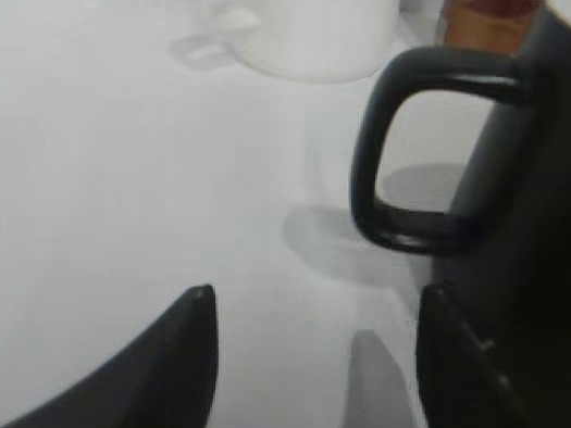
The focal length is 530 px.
**Question:** Depth reading at the surface at x=251, y=180 (centimeters)?
**Answer:** 19.2 cm from the camera.

**Question:** Which is nearer to us in this shot, the surface at x=447, y=201 or the surface at x=342, y=265?
**Answer:** Should be the surface at x=342, y=265.

**Question:** Determine the distance from the surface at x=92, y=269 to the surface at x=413, y=5. Answer in centimeters.
**Answer:** I'd say 30.1 cm.

**Question:** What's the depth of the surface at x=92, y=269 in this frame (centimeters)?
**Answer:** That's 15.3 cm.

**Question:** Does the surface at x=295, y=265 sit beyond the 7 cm mark from the camera? Return a boolean.
**Answer:** True

**Question:** Distance of the surface at x=342, y=265 relative to the surface at x=447, y=201 (centimeters)?
**Answer:** approx 5.6 cm

**Question:** Is the gap between the camera and the surface at x=413, y=5 smaller than 60 cm? Return a boolean.
**Answer:** True

**Question:** Can you tell how far the surface at x=87, y=370 is from the camera (centimeters)?
**Answer:** It's about 12.9 cm away.

